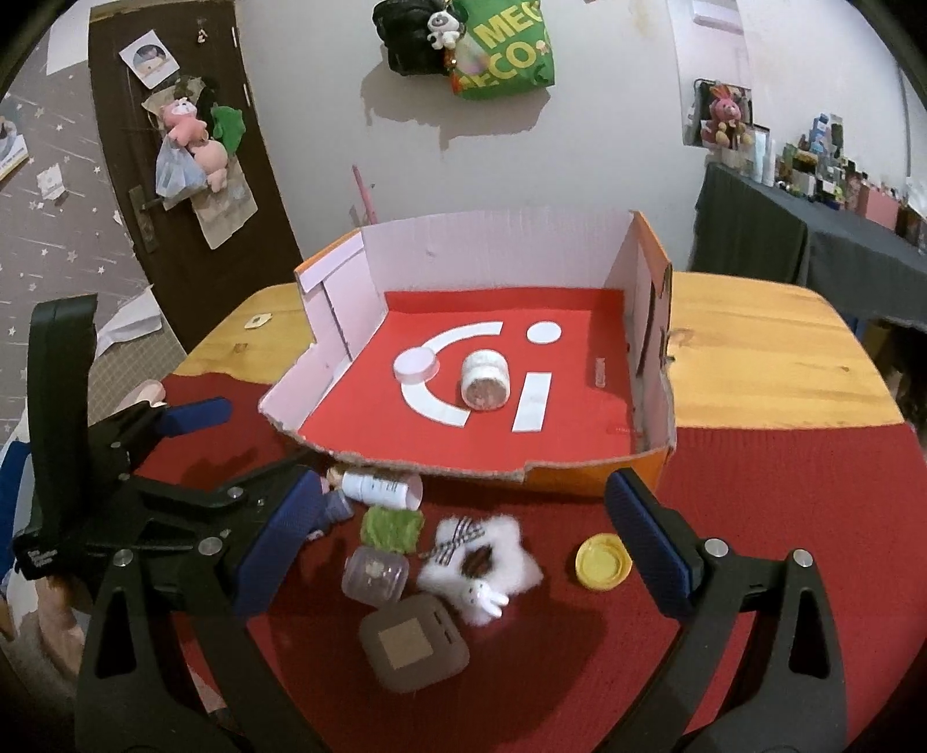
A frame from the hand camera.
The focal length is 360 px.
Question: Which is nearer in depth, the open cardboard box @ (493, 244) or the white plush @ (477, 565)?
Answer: The white plush, by the look of it.

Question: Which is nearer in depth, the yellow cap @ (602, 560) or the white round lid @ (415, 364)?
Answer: The yellow cap, by the look of it.

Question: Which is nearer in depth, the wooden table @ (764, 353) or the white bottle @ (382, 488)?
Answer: The white bottle, by the look of it.

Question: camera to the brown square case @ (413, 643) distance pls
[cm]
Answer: I'd say 13.3 cm.

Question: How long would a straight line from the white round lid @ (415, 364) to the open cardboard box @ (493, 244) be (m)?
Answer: I'd say 0.137 m.

